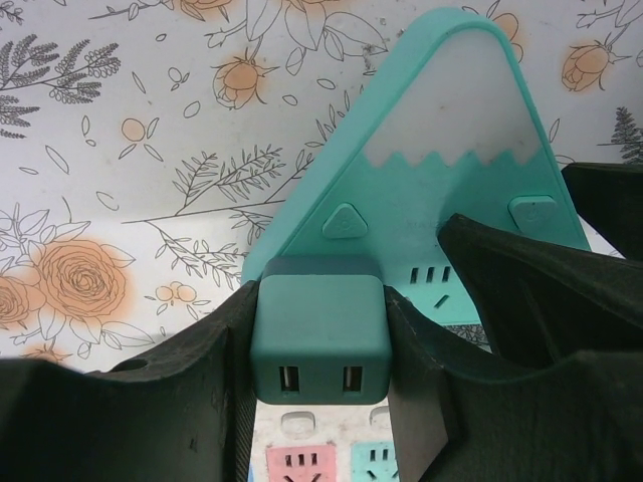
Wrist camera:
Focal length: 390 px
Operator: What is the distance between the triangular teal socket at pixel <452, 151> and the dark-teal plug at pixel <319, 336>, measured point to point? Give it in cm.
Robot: 7 cm
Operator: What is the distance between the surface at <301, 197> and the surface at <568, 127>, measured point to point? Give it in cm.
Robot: 12 cm
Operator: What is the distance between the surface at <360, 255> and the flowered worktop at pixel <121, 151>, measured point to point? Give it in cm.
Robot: 11 cm
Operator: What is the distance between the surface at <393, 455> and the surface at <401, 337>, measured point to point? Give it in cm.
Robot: 13 cm
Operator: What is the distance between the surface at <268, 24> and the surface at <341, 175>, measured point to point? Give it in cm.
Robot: 7 cm
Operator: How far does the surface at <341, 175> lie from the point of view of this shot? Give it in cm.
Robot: 13 cm
